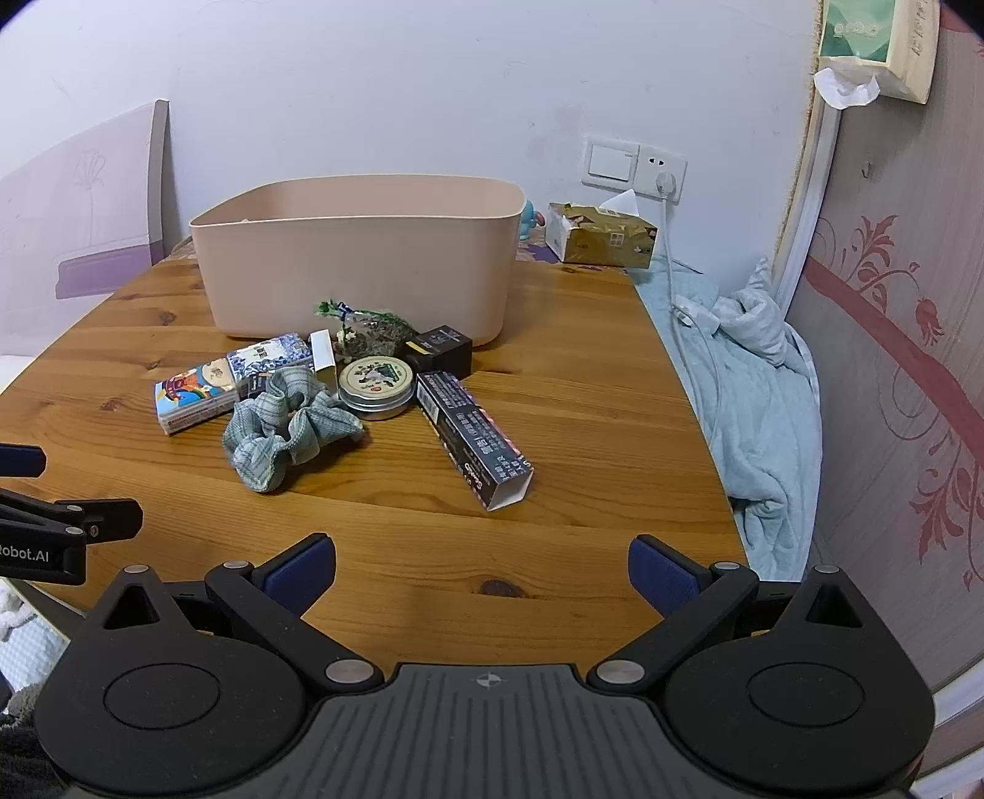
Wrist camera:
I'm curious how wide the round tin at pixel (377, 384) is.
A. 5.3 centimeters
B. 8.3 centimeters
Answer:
A
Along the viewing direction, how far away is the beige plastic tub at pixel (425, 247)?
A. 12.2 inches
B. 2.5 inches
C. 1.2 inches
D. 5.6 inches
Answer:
A
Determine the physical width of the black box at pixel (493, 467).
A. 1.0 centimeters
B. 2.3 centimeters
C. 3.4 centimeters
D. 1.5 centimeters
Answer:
C
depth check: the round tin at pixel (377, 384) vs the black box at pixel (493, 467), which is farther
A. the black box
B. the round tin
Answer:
B
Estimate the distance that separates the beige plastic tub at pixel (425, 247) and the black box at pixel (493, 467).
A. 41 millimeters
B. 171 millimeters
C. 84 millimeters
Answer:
B
